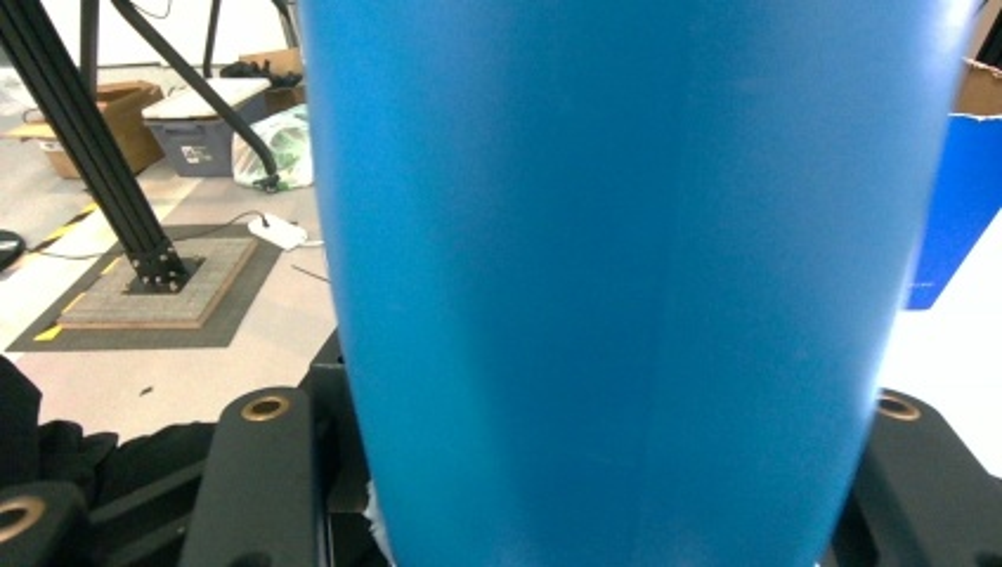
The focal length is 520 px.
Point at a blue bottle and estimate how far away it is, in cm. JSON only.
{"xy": [625, 176], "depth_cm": 4.4}
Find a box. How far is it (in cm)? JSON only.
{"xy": [126, 98], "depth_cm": 228.8}
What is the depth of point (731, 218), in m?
0.045
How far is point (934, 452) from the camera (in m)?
0.070
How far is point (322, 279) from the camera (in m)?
1.629
